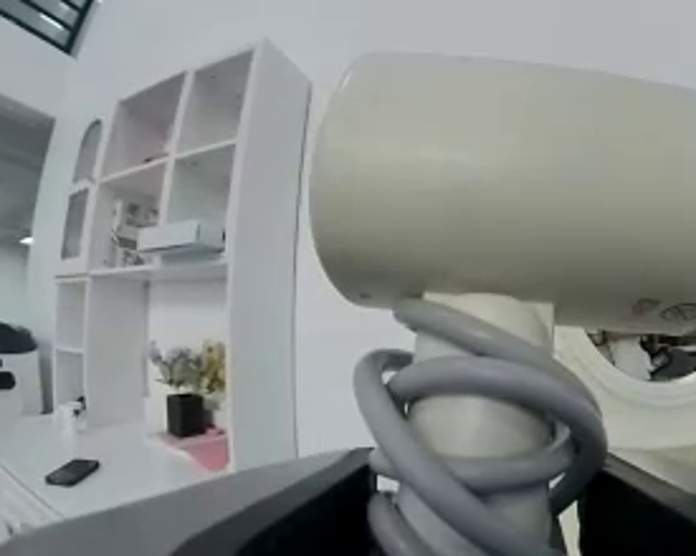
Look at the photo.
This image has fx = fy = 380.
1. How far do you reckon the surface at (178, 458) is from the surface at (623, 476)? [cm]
Straight line: 113 cm.
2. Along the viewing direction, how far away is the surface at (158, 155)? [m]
About 1.38 m from the camera.
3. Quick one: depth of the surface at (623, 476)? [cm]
That's 6 cm.
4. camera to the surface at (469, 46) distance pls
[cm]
It's about 95 cm away.
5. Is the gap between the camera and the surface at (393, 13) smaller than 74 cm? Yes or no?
No.
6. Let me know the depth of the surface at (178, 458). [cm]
It's about 98 cm away.
